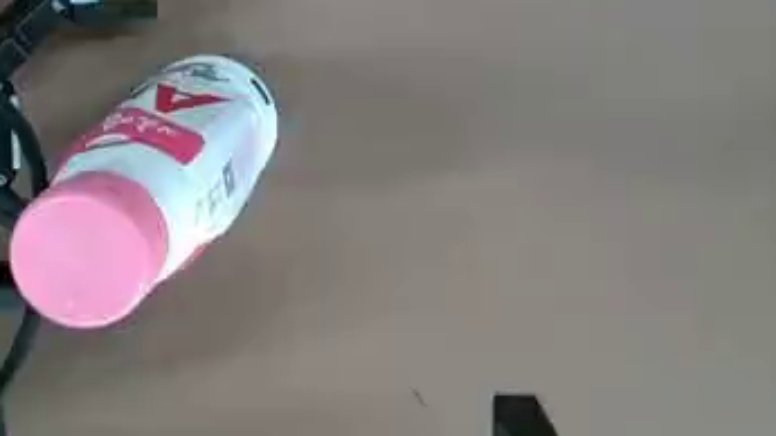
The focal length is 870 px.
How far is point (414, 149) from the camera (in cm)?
41.8
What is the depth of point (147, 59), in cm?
42.0
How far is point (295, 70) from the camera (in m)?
0.416
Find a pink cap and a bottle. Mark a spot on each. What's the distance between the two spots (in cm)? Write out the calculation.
Pink cap: at (88, 243), depth: about 22.0 cm
Bottle: at (158, 178), depth: about 24.4 cm
Gap in the image plane: about 2.0 cm
Depth gap = 24.4 - 22.0 = 2.4 cm
Distance = sqrt(gap in the image plane^2 + depth gap^2) = sqrt(2.0^2 + 2.4^2) = 3.1 cm
